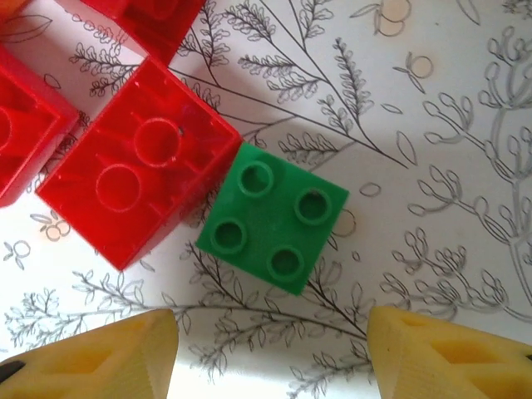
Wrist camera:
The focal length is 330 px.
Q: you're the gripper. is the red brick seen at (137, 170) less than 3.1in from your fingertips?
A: yes
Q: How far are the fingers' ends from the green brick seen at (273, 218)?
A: 3.2cm in a straight line.
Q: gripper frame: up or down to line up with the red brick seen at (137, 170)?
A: Go up.
